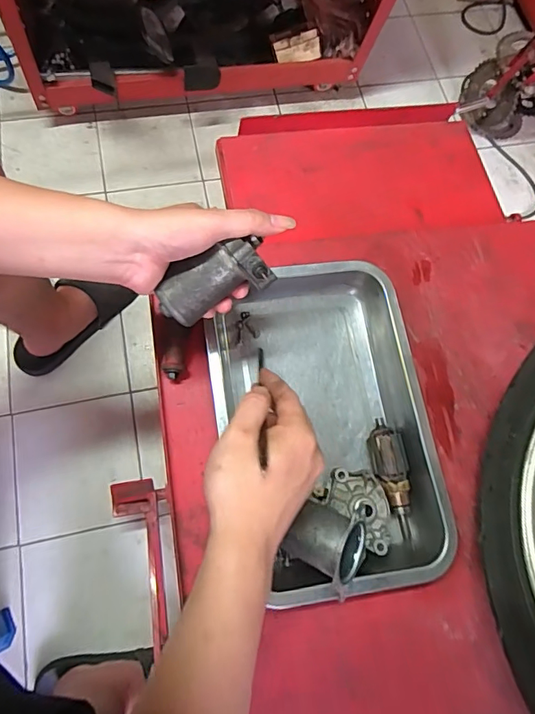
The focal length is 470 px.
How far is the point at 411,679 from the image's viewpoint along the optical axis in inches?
20.08

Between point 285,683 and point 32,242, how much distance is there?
447 mm

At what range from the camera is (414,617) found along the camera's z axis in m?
0.518

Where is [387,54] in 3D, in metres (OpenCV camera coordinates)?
(0.280, -0.717, 1.045)

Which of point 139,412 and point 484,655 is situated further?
point 139,412

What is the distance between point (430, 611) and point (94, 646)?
19.13 inches

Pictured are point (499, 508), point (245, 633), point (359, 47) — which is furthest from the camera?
point (359, 47)

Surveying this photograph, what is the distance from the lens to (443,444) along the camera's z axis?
1.827 feet

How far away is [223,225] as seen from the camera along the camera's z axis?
34.7 centimetres

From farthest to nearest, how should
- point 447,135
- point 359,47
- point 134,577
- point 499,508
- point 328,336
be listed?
point 359,47, point 134,577, point 447,135, point 328,336, point 499,508

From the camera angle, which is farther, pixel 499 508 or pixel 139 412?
pixel 139 412

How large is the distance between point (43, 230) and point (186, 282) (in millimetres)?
116

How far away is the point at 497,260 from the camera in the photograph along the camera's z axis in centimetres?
61.0

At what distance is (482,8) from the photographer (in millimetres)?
1134

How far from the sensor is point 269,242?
1.855 feet

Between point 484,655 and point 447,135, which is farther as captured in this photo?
point 447,135

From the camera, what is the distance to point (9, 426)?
76.8 cm

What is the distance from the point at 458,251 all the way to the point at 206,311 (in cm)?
36.4

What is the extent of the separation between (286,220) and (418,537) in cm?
34.0

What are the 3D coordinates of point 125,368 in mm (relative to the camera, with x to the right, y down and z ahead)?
(-255, 13, 825)

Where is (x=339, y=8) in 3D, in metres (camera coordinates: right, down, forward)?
(0.138, -0.677, 0.834)

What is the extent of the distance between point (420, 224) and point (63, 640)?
764mm

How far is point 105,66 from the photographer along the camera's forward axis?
2.469 feet
